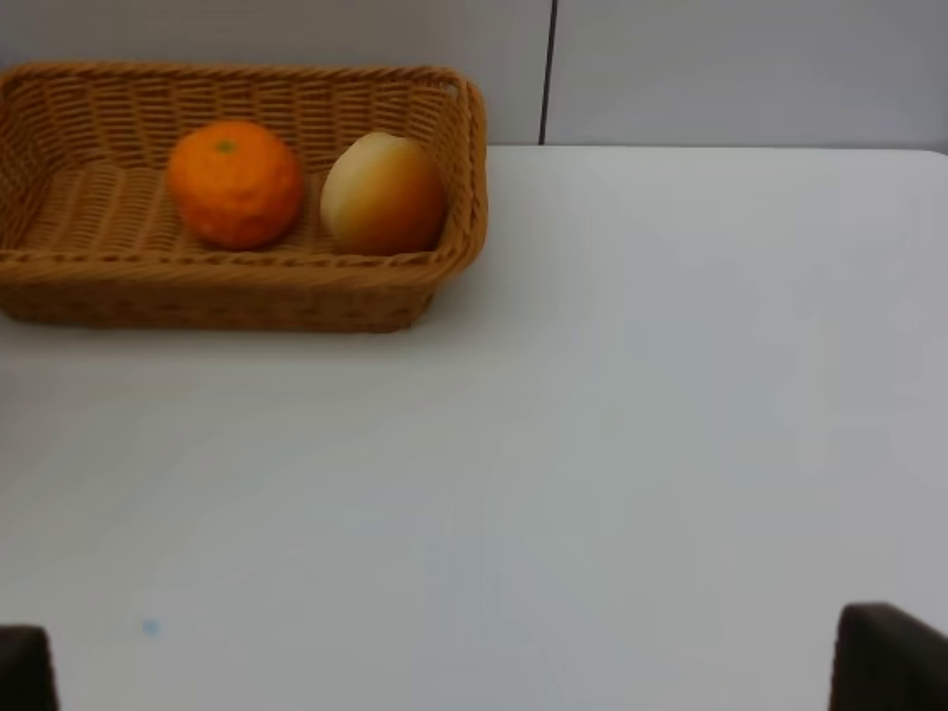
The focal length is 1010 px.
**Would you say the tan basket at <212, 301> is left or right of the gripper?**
Left

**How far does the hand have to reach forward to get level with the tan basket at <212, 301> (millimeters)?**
411 millimeters

